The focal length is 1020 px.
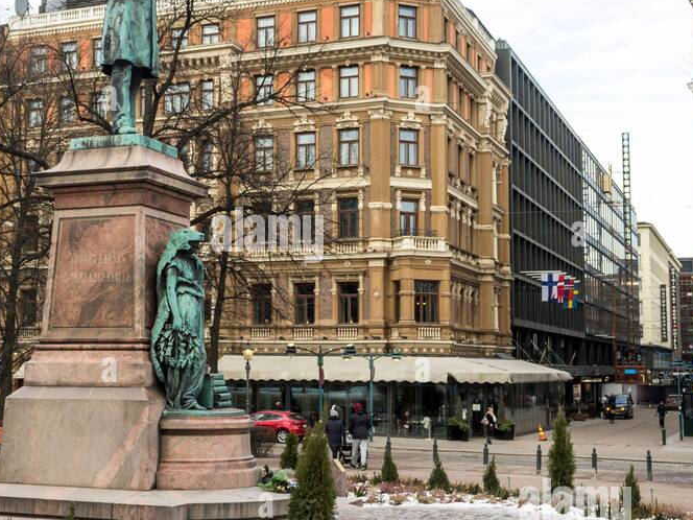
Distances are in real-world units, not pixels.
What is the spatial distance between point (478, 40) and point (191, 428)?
160ft

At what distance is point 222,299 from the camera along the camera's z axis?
2994 cm

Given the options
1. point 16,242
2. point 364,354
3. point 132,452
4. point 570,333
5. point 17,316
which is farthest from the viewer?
point 570,333

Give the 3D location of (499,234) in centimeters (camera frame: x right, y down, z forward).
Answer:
(894, -149, 6069)

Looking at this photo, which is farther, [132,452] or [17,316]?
[17,316]

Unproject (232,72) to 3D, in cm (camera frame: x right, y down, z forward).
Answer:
(-473, -773, 4183)

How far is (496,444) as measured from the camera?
43.6 meters

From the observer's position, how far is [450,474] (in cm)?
2554

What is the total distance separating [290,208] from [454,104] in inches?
858

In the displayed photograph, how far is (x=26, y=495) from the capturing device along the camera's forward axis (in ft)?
38.9

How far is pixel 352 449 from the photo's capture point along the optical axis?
2756 centimetres

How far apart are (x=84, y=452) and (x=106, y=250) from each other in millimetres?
2657

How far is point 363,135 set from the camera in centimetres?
4795

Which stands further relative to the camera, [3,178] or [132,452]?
[3,178]

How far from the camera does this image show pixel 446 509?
16.3 metres

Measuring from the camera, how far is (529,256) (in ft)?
227

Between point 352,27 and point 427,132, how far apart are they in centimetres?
612

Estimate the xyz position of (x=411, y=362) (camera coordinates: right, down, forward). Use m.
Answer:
(2.82, 4.50, 44.67)

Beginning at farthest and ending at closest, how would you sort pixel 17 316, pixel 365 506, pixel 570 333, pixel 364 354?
pixel 570 333
pixel 364 354
pixel 17 316
pixel 365 506

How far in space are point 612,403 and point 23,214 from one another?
52731 millimetres

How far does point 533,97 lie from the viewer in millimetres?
74638

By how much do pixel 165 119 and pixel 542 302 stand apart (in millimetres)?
47408

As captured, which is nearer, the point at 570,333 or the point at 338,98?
the point at 338,98
